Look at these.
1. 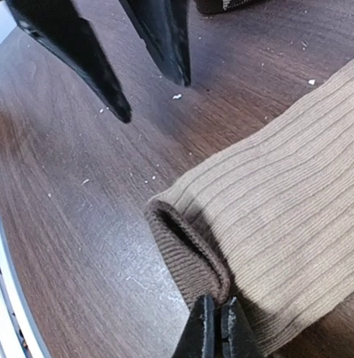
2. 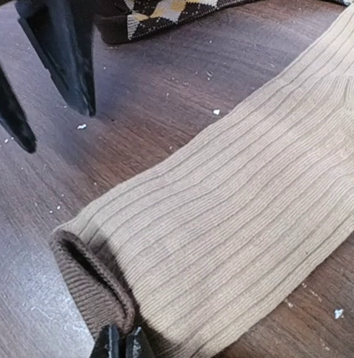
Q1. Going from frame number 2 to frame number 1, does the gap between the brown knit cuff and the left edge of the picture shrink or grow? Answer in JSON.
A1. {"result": "grow"}

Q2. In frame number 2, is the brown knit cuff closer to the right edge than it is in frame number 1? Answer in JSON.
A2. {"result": "no"}

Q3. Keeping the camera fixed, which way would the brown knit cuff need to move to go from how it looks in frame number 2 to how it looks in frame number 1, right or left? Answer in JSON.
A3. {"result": "right"}

